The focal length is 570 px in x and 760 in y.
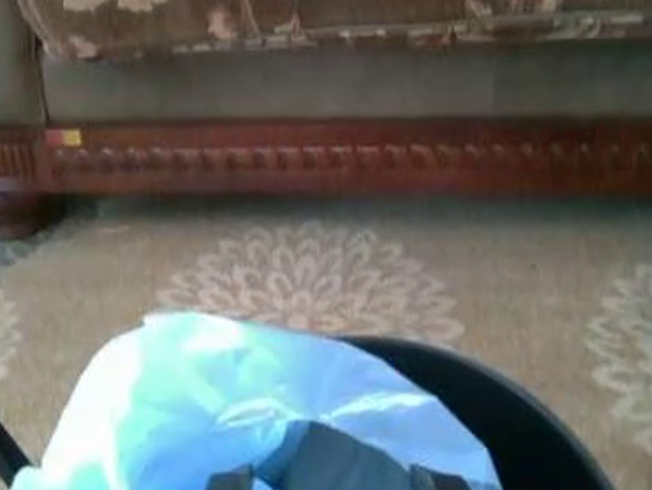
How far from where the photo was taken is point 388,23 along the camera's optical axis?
2.355ft

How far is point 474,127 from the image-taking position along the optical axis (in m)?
0.850

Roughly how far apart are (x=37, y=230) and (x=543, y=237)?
85.4cm

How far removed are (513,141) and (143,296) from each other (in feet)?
1.866

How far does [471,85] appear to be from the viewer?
830 millimetres

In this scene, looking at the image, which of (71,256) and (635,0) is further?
(71,256)

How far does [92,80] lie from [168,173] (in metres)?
0.147

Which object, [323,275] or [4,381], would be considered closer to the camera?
[4,381]

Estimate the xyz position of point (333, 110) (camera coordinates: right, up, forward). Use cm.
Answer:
(1.0, 14.6, 85.1)

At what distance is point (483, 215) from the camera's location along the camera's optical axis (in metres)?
0.985

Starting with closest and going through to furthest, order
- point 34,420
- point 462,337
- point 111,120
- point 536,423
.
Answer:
1. point 536,423
2. point 34,420
3. point 462,337
4. point 111,120

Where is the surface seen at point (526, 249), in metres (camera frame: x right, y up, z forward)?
(0.312, -0.007, 0.915)

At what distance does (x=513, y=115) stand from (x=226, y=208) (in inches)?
19.21

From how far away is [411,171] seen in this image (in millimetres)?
864

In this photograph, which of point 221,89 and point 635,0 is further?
point 221,89

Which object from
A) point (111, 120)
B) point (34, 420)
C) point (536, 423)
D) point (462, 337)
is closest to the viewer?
point (536, 423)

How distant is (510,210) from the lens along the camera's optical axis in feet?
3.266

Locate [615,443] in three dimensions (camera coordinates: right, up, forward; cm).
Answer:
(32.1, -16.5, 63.9)

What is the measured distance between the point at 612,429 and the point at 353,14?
1.550 feet

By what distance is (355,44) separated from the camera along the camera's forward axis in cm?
74.2

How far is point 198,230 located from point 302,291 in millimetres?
233

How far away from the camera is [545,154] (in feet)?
2.793

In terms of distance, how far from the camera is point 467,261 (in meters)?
0.898
